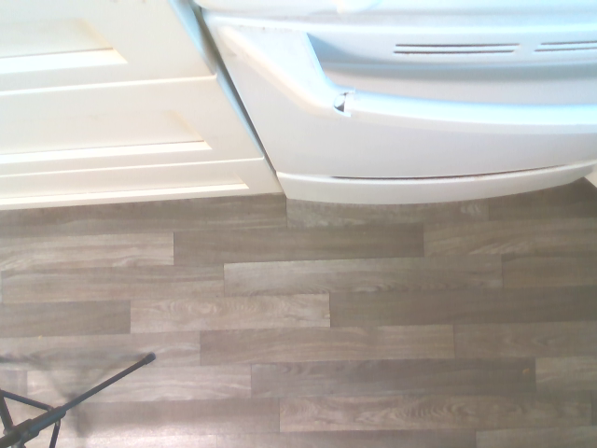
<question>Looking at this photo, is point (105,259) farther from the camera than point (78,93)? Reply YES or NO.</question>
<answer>YES.</answer>
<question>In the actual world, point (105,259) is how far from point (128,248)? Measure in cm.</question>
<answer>5.1</answer>
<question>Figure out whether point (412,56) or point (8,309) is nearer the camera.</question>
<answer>point (412,56)</answer>
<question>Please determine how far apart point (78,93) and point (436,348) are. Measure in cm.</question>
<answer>88.2</answer>
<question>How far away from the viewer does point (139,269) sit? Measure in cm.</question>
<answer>116.5</answer>
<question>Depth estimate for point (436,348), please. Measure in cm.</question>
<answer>113.5</answer>
